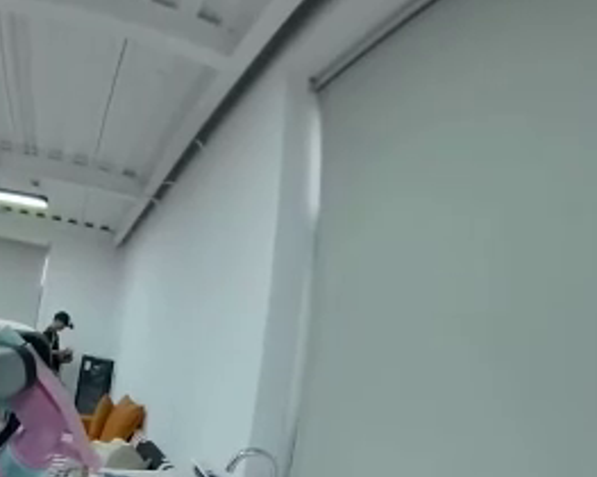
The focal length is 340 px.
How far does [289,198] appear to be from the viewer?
1.379 meters

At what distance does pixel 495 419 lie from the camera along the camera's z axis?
70.5 cm

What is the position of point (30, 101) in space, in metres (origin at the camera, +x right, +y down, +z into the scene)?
(-1.720, -1.051, 1.870)

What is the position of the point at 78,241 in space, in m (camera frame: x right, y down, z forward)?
(-2.736, -0.055, 3.772)

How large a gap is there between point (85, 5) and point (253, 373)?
1720mm

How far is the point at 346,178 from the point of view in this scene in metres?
1.354

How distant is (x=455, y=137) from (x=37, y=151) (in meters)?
2.974

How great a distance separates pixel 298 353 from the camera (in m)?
1.238

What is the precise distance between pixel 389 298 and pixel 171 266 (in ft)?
5.495

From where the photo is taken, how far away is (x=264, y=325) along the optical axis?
3.894ft

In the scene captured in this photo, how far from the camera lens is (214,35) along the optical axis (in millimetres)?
1617

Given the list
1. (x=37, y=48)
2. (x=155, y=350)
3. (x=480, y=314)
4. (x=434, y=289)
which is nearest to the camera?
(x=480, y=314)

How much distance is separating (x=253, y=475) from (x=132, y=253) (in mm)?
3243

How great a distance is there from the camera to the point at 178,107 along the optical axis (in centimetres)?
219.4

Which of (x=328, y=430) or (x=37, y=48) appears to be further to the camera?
(x=37, y=48)

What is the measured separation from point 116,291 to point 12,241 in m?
1.512

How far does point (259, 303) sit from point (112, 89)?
5.642 feet

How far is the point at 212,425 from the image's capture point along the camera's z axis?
49.45 inches

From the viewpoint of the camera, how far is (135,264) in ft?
11.022

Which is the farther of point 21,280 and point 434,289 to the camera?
point 21,280

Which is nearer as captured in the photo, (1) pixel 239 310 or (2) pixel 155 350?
(1) pixel 239 310

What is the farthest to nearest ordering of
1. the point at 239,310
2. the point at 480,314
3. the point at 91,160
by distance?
the point at 91,160 → the point at 239,310 → the point at 480,314

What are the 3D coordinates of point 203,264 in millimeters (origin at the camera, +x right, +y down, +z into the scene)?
(-504, 132, 1803)
